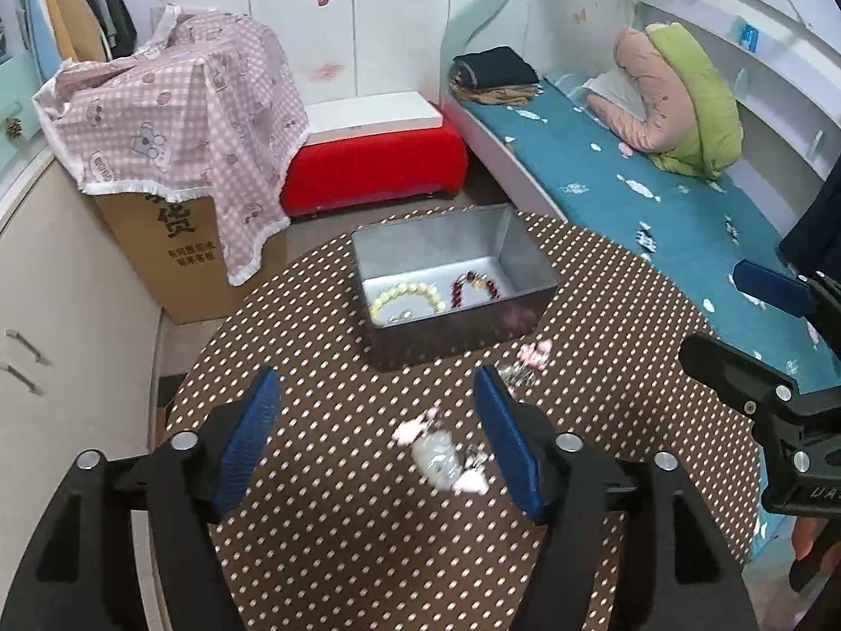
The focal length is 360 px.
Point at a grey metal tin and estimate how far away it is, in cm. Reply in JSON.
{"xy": [459, 335], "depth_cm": 25.9}
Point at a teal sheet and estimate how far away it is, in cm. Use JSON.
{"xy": [638, 194], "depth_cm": 90.6}
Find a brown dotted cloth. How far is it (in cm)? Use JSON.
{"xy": [319, 529], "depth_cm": 20.0}
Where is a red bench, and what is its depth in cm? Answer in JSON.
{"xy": [371, 164], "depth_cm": 130.6}
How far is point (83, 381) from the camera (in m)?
0.603
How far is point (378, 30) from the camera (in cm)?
122.0
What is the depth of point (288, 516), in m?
0.206
